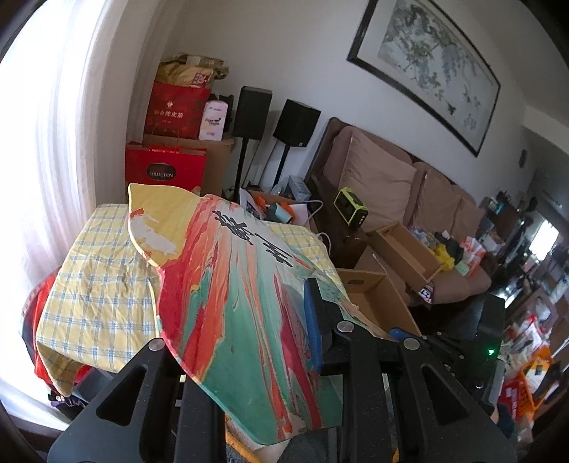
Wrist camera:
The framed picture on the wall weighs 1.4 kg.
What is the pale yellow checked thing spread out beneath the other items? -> It is a tablecloth covering a table.
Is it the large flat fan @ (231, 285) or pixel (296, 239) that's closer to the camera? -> large flat fan @ (231, 285)
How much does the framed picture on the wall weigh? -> The framed picture weighs 1.4 kg.
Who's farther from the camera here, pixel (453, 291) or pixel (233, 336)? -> pixel (453, 291)
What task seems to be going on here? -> Handling a large colourful fan-like object
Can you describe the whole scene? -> A black gripper is at the bottom of a wide-angle view of a cluttered indoor room. In front of it is a large pleated object in red, green and cream with black markings, by a covered table. Behind are stacked boxes, two black speakers on stands, a brown sofa with things piled on it, and a framed picture on a white wall.
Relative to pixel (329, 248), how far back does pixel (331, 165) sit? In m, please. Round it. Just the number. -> 0.36
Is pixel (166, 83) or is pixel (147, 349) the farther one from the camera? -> pixel (166, 83)
